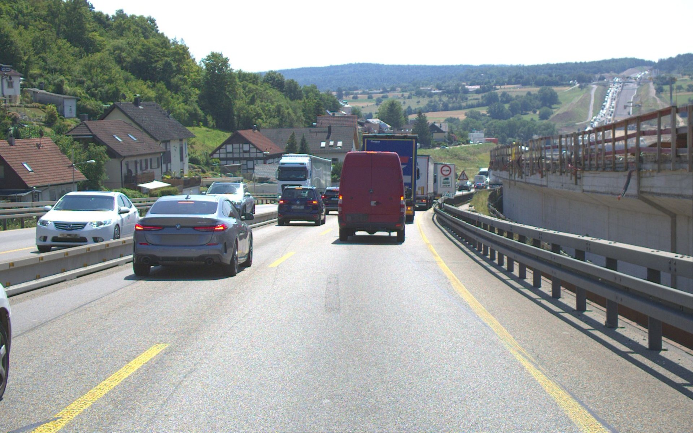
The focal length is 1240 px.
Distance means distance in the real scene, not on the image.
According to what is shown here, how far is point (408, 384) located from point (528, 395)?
3.19ft

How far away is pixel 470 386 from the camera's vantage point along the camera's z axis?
388 inches

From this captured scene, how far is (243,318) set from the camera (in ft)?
48.5

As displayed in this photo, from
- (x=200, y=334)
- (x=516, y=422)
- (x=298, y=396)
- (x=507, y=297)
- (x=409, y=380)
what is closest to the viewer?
(x=516, y=422)

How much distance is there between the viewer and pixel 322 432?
783 centimetres

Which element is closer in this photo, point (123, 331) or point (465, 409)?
point (465, 409)

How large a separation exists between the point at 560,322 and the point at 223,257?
7372 mm

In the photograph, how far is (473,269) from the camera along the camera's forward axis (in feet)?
80.7

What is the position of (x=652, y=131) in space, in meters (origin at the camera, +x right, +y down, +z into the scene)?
(9.17, -2.39, 36.85)

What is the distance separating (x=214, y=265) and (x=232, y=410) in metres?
11.9

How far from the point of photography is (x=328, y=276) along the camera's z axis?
2172cm

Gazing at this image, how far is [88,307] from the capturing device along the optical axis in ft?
52.1

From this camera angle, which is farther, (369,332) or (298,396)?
(369,332)

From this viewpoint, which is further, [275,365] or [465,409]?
[275,365]

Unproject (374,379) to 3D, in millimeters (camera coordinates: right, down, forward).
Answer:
(245, 1357, 10085)

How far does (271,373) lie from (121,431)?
2.77m

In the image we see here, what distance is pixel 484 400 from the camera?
9192mm

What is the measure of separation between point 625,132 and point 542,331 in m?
28.2

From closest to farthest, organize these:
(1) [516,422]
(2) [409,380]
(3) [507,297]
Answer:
(1) [516,422]
(2) [409,380]
(3) [507,297]

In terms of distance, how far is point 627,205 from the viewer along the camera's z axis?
4464 cm

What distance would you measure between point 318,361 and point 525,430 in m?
3.36

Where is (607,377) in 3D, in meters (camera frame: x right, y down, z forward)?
(2.21, 1.38, 10.39)

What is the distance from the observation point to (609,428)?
8141 mm
